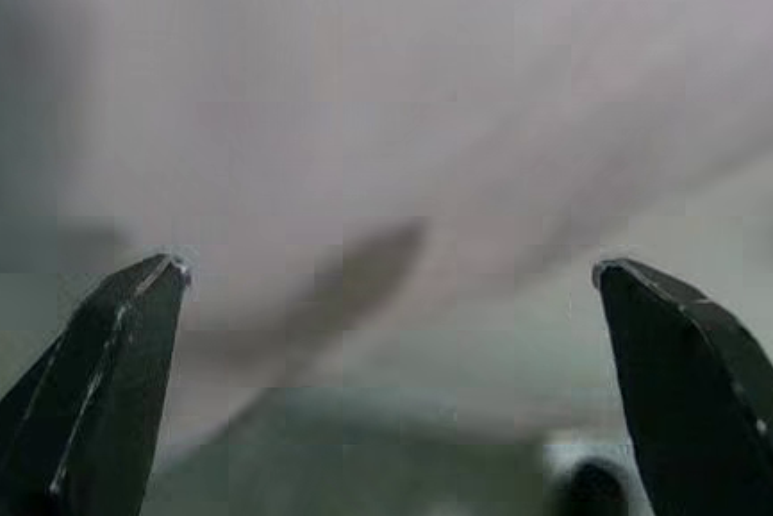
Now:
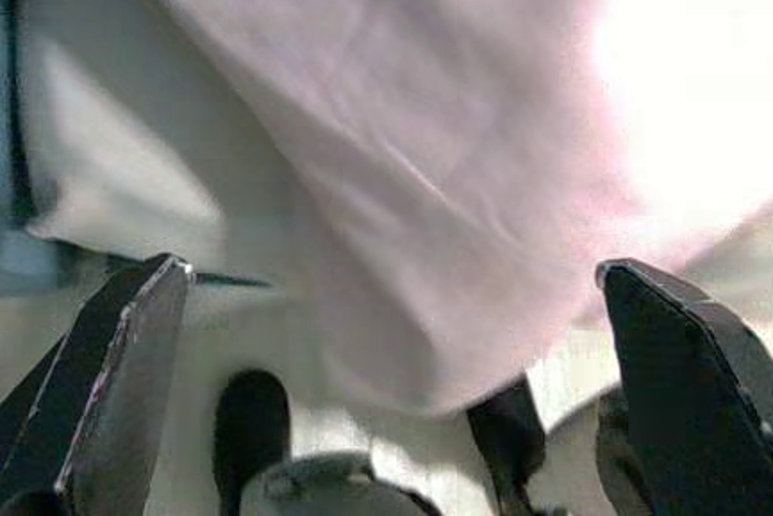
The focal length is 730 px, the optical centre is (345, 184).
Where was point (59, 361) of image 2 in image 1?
on the gripper
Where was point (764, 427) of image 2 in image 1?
on the gripper
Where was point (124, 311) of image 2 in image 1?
on the gripper
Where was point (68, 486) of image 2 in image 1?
on the gripper
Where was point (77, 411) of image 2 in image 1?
on the gripper
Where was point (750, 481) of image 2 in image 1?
on the gripper
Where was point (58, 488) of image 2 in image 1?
on the gripper
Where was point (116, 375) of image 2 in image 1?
on the gripper
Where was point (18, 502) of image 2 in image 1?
on the gripper
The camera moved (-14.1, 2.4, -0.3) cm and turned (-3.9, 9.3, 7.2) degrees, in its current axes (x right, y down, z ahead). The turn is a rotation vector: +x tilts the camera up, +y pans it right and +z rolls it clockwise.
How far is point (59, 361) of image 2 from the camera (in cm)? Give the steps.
Match in image 1: it moves with the camera, so can't triangulate
Depth ≈ 7.8 cm
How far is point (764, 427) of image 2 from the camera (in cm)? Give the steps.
Match in image 1: it moves with the camera, so can't triangulate
Depth ≈ 7.1 cm
